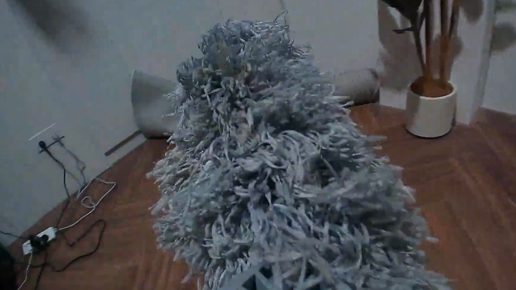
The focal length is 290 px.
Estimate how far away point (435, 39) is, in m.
1.183
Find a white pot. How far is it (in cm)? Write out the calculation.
Pixel: (427, 115)
Edges: (405, 111), (455, 111)
Size in the image = 455 − 405 = 50 px
Real size ≈ 21.9 cm
Depth = focal length × real size ÷ size in the image = 290 × 21.9 ÷ 50 = 127.0 cm
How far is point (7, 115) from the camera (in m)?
1.228
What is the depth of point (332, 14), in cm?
166.8
